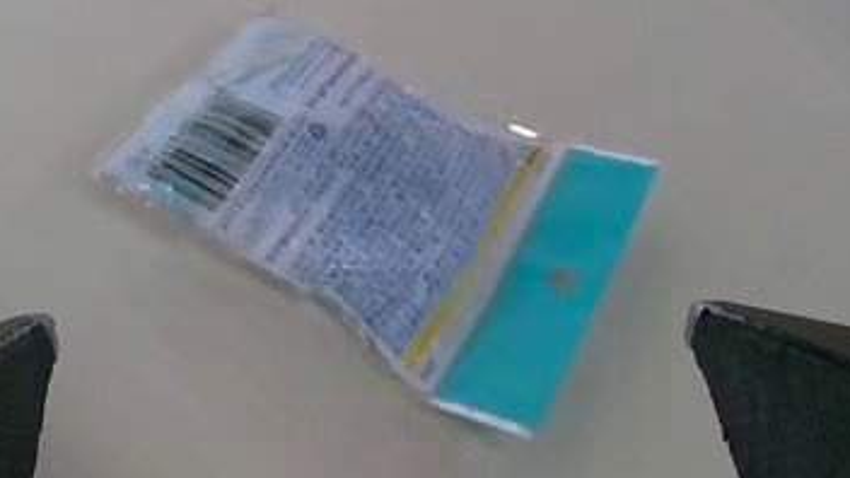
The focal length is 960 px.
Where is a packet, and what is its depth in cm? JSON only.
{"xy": [464, 242], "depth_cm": 19.0}
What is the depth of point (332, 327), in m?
0.17
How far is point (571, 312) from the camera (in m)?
0.18
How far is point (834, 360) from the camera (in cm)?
7.8
